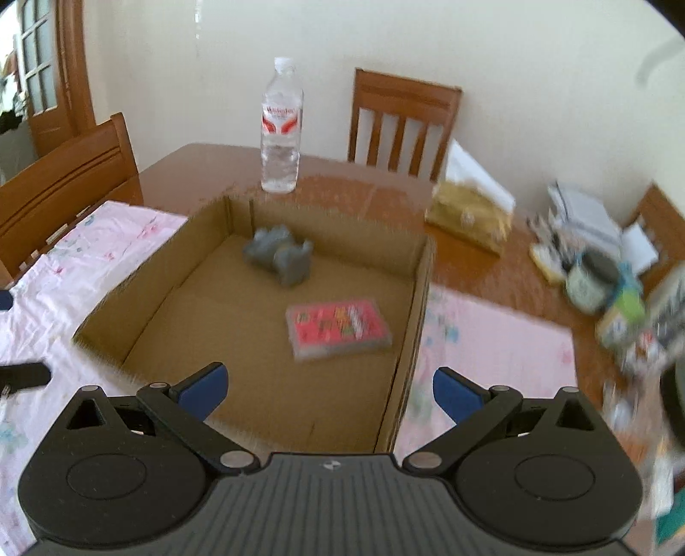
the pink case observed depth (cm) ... 28.2
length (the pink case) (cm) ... 8.9
